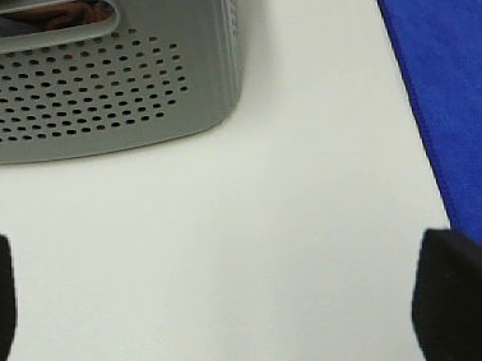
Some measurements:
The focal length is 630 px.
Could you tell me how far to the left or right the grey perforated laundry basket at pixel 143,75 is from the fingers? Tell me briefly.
Around 3.9 centimetres left.

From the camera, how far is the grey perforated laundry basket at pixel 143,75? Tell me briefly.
Estimated at 39.1 centimetres.

